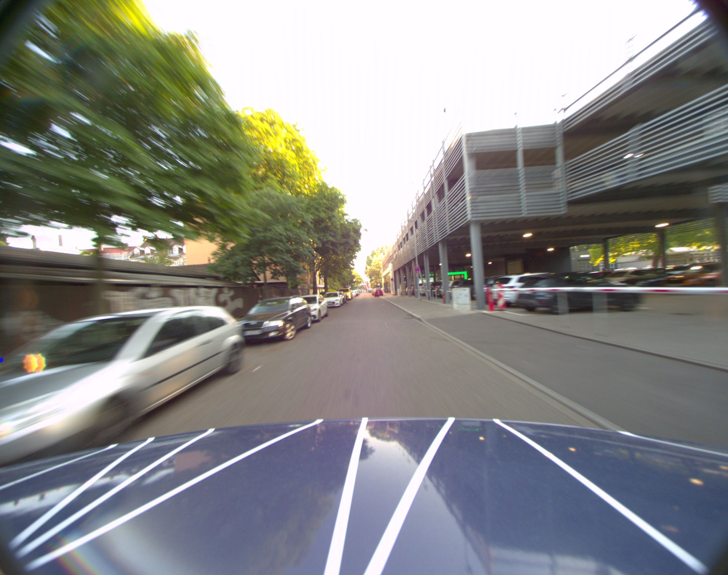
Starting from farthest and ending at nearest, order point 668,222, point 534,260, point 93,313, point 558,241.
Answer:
point 534,260, point 558,241, point 668,222, point 93,313

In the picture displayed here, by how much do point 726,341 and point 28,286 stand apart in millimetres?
14257

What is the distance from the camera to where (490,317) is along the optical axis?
34.6 feet

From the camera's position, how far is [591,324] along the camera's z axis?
7866 millimetres

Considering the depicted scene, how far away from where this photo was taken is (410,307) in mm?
18516

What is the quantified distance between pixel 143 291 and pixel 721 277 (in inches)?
972

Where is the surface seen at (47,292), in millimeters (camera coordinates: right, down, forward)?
(-8256, 70, 6640)

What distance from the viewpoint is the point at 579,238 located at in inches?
1080

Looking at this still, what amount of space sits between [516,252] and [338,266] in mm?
28175

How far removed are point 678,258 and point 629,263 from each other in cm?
699

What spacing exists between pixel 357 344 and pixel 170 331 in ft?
15.6

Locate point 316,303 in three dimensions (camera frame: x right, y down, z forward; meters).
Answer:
(-2.61, 0.74, 13.78)

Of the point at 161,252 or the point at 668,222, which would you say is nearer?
the point at 161,252

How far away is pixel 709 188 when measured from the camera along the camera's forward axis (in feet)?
37.8

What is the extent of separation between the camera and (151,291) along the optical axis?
8.40 m

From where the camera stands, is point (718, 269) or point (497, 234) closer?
point (718, 269)

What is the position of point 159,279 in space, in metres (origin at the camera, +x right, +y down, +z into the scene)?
(-8.44, -0.45, 10.50)

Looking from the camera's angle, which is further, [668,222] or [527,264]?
[527,264]

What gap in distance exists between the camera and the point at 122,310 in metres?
7.27

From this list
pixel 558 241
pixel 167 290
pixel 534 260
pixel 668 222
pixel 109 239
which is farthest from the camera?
pixel 534 260

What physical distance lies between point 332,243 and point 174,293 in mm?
14546

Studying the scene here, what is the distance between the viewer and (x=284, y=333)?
26.2 feet

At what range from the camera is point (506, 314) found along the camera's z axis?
10.9 meters
